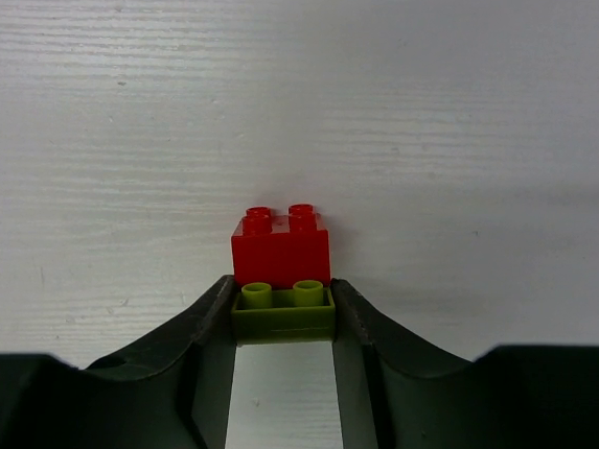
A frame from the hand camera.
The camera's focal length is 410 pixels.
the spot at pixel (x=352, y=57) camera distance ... 15.0 centimetres.
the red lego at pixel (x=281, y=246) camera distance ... 13.3 centimetres.
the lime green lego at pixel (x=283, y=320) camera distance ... 12.1 centimetres.
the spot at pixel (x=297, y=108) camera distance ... 15.3 centimetres.
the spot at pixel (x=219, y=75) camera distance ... 15.0 centimetres.
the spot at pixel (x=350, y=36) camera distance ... 14.8 centimetres.
